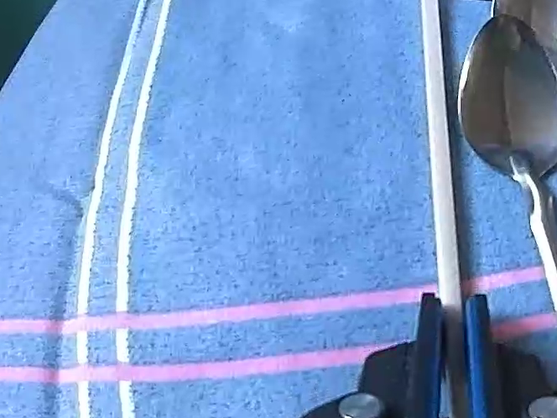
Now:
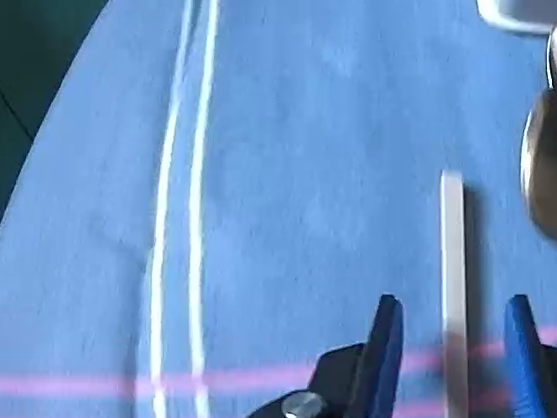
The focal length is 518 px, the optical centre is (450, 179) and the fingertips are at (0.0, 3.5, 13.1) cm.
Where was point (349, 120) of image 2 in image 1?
[291, 74]
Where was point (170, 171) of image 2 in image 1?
[114, 124]
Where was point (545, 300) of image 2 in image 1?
[481, 247]
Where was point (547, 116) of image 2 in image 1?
[485, 53]
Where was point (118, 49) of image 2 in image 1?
[77, 18]
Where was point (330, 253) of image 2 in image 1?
[262, 195]
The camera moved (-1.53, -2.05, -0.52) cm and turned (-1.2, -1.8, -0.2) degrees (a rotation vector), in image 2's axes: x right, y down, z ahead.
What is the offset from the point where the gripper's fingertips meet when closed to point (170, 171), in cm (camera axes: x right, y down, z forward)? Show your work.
Match in image 1: (114, 124)
Lens distortion: too large to triangulate
Depth: about 16.1 cm
Right of the camera: about -9.7 cm
Down from the camera: about -0.3 cm
Offset = (right, down, depth) - fingertips = (-9.7, -0.3, 16.1) - (0.0, 3.5, 13.1) = (-9.7, -3.8, 3.0) cm
Between the fingers? no
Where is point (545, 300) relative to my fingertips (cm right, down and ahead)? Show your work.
Match in image 1: (481, 247)
Lens distortion: small
Without the rotation = (481, 247) rotated by (1.2, 1.8, 0.2) degrees = (497, 236)
Parallax in y = 236 - 300 = -64 px
Pixels from centre = 236 - 179 = 57 px
Depth = (focal length * move down - pixels from centre * move ahead) / parallax = (518 * (-2.05) - 57 * (-0.52)) / (-64) = (-1061.9 - (-29.64)) / (-64) = -1032.26 / (-64) = 16.1 cm
Right of the camera: about 3.1 cm
Down from the camera: about 3.9 cm
Offset = (right, down, depth) - fingertips = (3.1, 3.9, 16.1) - (0.0, 3.5, 13.1) = (3.1, 0.4, 3.0) cm
Between the fingers? no
